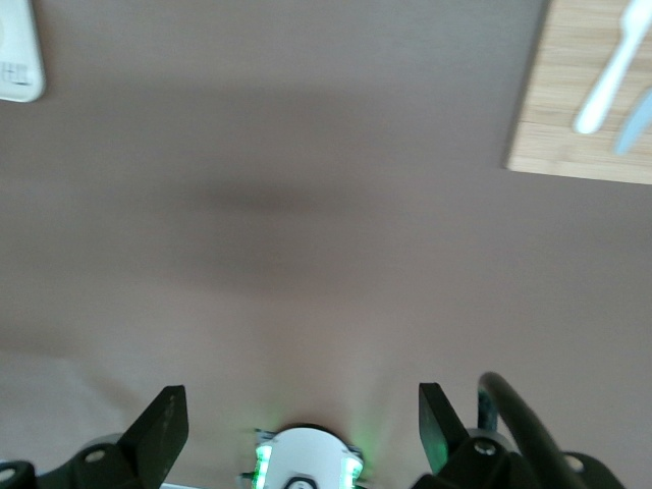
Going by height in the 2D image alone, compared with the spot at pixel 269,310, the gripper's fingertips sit lower.
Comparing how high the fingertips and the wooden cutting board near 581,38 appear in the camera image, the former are lower.
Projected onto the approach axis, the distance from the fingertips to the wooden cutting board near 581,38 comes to 255 mm.
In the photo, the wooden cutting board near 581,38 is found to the right of the gripper.
